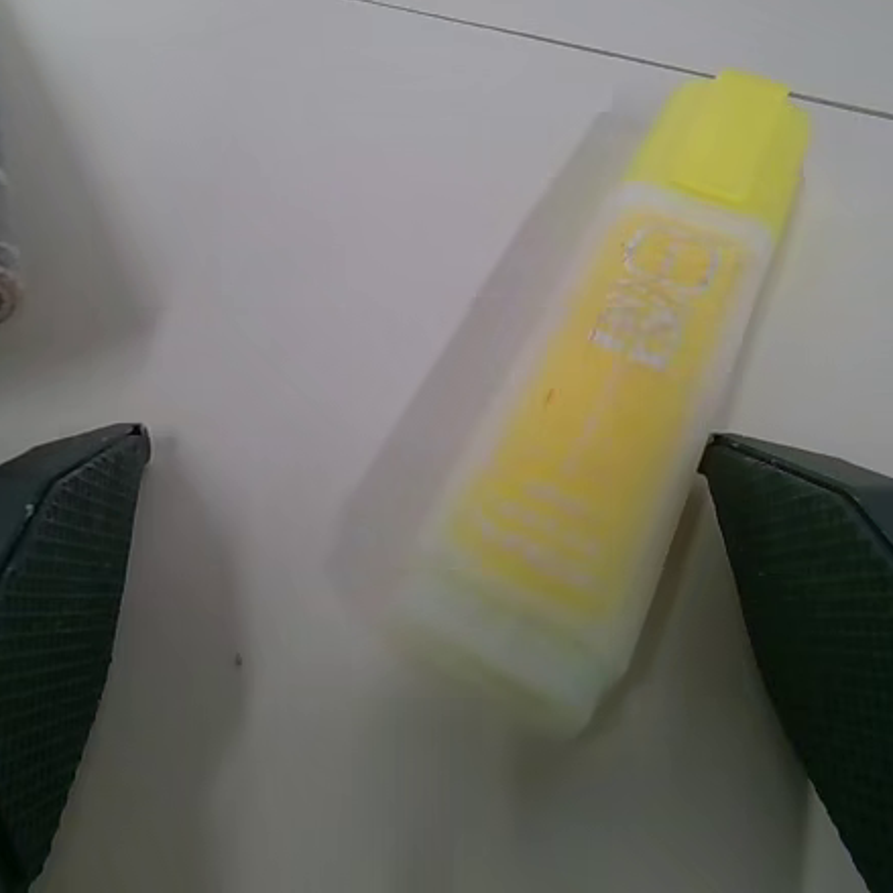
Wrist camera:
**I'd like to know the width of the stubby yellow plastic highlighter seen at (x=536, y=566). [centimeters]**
2.3 cm

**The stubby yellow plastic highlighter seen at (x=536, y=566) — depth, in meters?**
0.082 m

